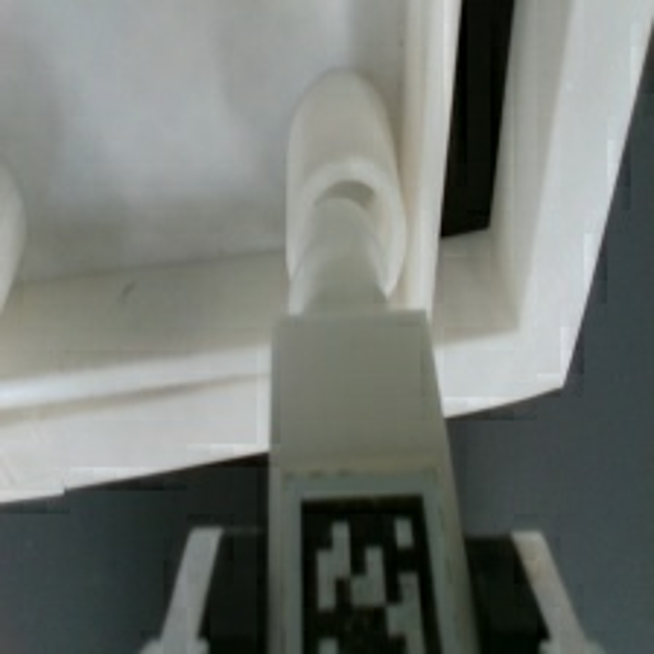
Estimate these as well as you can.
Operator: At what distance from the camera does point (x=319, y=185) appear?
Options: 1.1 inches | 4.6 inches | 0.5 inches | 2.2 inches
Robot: 4.6 inches
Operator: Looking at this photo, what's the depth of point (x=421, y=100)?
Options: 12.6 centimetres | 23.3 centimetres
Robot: 12.6 centimetres
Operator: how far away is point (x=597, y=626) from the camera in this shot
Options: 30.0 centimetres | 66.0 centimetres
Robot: 30.0 centimetres
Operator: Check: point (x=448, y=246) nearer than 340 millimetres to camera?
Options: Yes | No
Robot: Yes
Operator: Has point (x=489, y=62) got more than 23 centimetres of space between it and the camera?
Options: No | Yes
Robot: No
